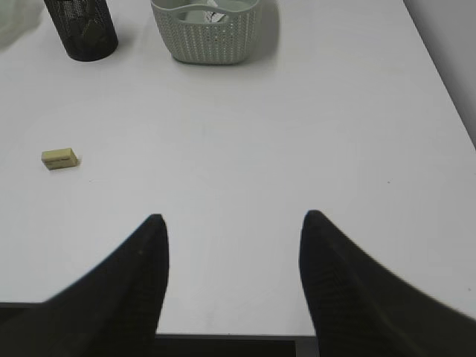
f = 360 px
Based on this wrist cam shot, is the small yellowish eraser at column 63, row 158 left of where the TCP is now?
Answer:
yes
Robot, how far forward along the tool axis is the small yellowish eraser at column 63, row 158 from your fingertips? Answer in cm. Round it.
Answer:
Roughly 28 cm.
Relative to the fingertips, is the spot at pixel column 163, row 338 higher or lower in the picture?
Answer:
The spot at pixel column 163, row 338 is lower in the picture.
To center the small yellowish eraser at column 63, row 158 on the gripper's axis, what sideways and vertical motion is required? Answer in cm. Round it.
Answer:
The gripper should go 19 cm to the left and 9 cm down.
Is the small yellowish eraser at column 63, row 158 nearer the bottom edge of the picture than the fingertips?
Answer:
No.
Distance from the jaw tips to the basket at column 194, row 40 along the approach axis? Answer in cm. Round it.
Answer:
41 cm forward.
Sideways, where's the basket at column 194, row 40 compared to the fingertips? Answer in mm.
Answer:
Approximately 48 mm to the left.
